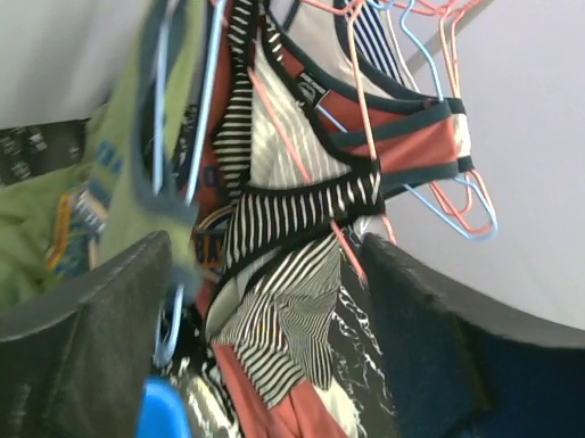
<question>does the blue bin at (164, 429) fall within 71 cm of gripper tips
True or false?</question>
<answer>true</answer>
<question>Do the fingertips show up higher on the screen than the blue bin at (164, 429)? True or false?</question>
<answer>true</answer>
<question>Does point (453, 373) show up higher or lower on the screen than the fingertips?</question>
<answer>lower</answer>
